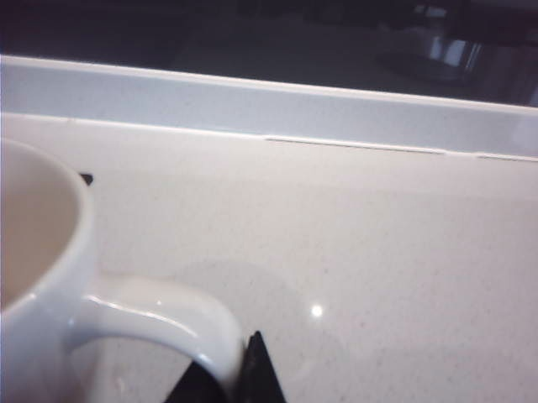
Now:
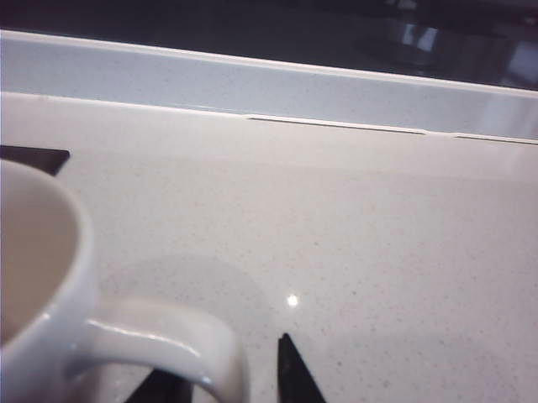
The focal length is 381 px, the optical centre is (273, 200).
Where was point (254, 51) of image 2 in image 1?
[272, 74]
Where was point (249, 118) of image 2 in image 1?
[267, 139]
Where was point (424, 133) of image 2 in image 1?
[443, 153]
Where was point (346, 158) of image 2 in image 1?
[362, 180]
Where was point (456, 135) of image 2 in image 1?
[478, 155]
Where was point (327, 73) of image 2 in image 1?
[345, 94]
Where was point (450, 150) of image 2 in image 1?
[472, 172]
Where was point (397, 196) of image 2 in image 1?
[412, 221]
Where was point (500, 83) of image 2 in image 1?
[528, 102]
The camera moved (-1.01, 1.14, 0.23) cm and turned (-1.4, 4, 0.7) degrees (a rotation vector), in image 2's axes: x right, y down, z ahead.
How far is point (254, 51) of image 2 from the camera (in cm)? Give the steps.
Same point in image 1: (272, 74)
Lens distortion: small
Without the rotation = (272, 74) rotated by (1.4, -4, -0.7) degrees = (244, 63)
Disparity in y = 63 - 51 = 12 px
Pixels from centre = 63 - 200 = -137 px
Depth = (focal length × move down - pixels from centre × move ahead) / disparity = (381 × 1.14 - (-137) × 0.23) / 12 = (434.34 - (-31.51)) / 12 = 465.85 / 12 = 38.8 cm
